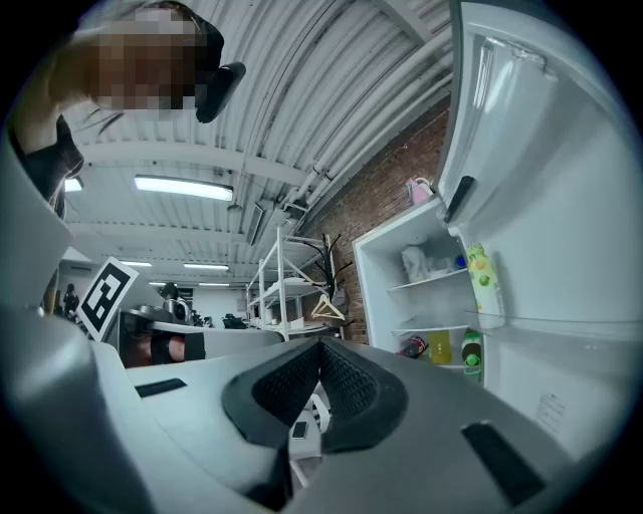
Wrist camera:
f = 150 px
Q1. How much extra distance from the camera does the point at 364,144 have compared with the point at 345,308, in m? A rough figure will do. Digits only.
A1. 0.3

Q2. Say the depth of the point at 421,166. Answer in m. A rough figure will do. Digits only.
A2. 1.0

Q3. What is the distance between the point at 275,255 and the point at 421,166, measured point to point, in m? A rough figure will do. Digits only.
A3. 1.7

